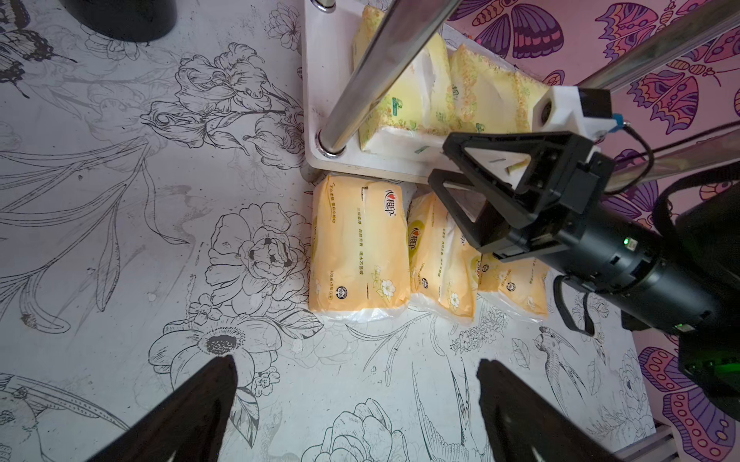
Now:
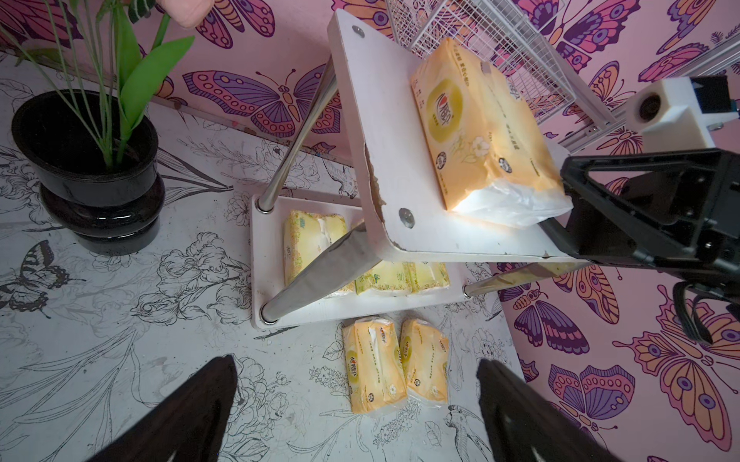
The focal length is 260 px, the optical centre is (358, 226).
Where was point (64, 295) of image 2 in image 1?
[47, 73]
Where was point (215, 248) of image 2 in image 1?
[253, 67]
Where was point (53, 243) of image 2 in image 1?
[28, 1]
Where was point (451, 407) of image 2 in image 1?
[543, 328]
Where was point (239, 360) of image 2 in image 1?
[286, 214]
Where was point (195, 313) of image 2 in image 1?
[227, 142]
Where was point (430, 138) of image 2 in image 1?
out of view
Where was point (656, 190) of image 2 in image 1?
moved
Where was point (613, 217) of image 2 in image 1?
moved
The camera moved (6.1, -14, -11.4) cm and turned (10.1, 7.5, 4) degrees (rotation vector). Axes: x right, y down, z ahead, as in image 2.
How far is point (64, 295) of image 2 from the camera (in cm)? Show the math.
Match in image 1: (47, 73)
Lens distortion: small, but non-square pixels can throw off triangulation
Estimated depth: about 30.7 cm
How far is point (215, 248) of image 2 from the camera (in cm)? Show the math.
Match in image 1: (253, 67)
Lens distortion: small, but non-square pixels can throw off triangulation
Estimated depth: about 41.6 cm
